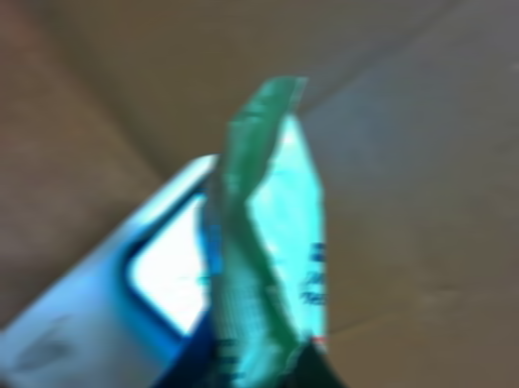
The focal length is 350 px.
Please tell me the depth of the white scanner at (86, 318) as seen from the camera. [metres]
0.124

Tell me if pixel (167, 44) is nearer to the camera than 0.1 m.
No

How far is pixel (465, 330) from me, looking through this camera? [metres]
0.227

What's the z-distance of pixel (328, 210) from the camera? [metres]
0.236

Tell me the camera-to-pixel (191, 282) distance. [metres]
0.139

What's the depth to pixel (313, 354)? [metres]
0.065

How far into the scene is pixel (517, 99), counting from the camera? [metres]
0.170

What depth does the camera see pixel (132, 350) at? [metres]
0.128

